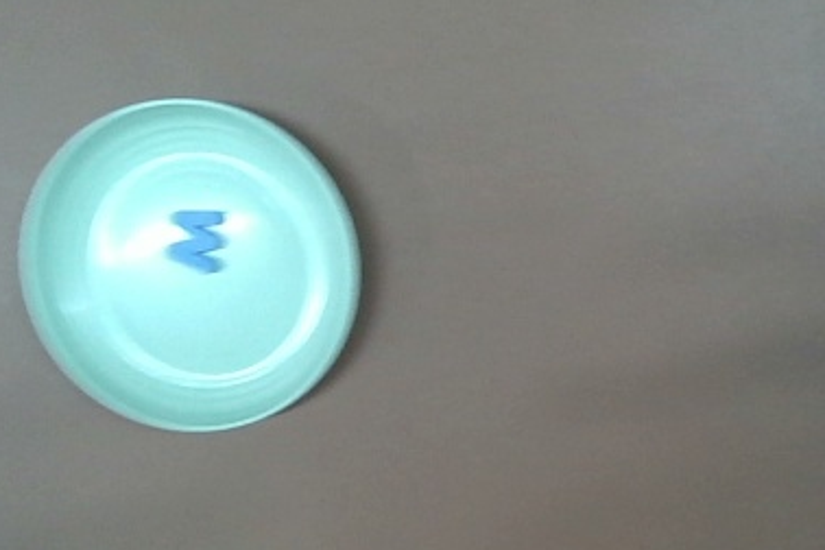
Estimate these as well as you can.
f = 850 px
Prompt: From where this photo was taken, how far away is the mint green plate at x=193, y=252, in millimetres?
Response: 522 millimetres.

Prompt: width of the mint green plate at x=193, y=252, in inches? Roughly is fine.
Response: Probably around 8 inches.

